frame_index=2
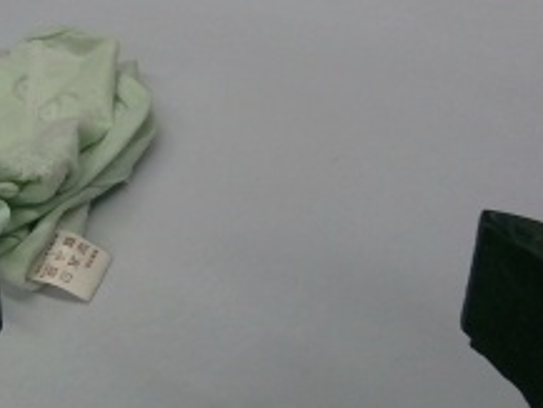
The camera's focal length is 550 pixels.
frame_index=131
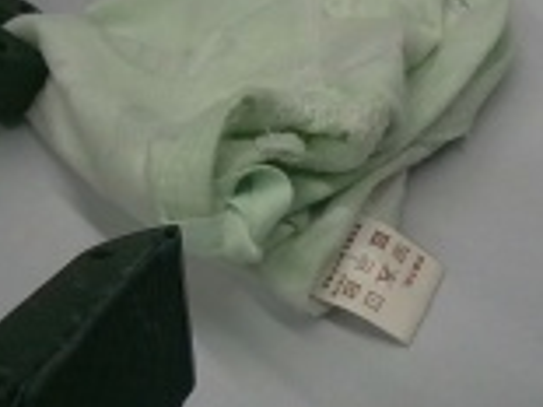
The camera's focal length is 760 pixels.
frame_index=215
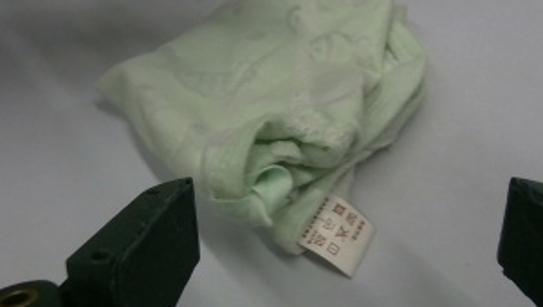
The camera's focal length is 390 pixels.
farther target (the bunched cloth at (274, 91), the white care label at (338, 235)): the bunched cloth
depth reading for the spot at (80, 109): 181 millimeters
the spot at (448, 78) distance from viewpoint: 175 millimeters
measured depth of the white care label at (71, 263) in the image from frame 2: 174 millimeters
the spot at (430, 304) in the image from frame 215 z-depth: 114 millimeters
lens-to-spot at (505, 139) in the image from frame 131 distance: 178 millimeters
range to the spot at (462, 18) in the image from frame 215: 202 millimeters
